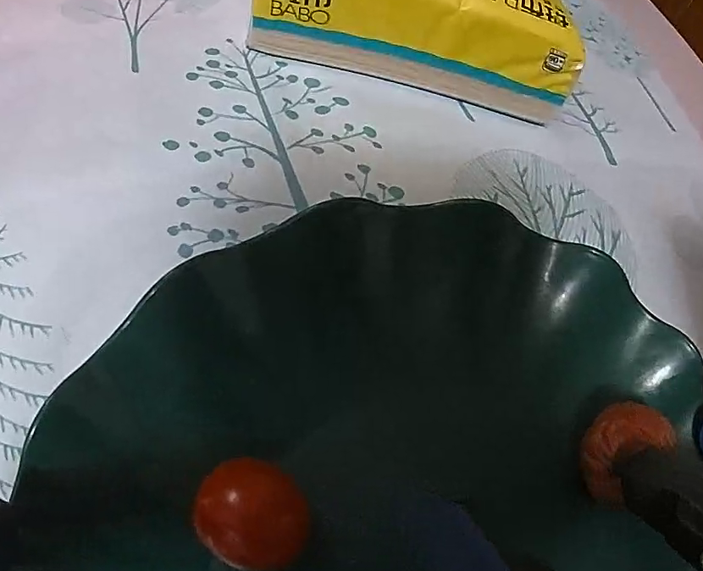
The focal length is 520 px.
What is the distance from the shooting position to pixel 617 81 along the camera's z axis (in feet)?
0.866

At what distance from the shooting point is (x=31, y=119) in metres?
0.168

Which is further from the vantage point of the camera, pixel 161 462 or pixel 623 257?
pixel 623 257

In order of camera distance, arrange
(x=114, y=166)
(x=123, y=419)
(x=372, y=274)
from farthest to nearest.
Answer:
1. (x=114, y=166)
2. (x=372, y=274)
3. (x=123, y=419)

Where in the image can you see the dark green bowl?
[396, 324]

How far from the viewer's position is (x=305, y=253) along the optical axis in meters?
0.136

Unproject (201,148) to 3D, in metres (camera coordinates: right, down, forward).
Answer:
(-0.051, -0.049, 0.175)

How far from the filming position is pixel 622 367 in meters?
0.156

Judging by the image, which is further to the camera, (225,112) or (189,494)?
(225,112)

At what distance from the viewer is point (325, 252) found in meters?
0.138

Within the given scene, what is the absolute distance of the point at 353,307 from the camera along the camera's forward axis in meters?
0.142

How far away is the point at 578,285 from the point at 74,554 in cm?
16.1

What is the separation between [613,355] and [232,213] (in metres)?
0.133

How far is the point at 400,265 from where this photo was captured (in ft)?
0.480

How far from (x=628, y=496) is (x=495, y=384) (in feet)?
0.175

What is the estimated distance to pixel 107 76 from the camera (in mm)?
184

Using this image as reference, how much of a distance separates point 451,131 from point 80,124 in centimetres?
14.4

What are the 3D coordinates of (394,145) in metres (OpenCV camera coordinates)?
(0.018, -0.053, 0.194)
